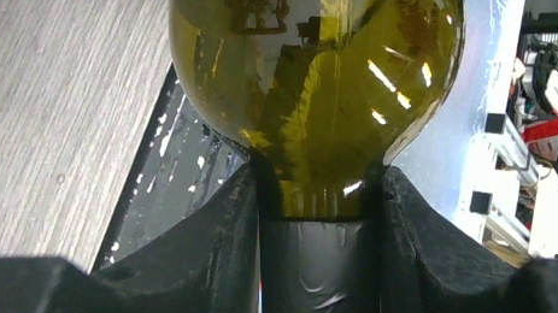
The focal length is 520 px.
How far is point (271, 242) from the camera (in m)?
0.110
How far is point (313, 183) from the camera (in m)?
0.112
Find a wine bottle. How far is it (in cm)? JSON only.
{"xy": [315, 19], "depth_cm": 10.3}
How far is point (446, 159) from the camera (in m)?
0.615
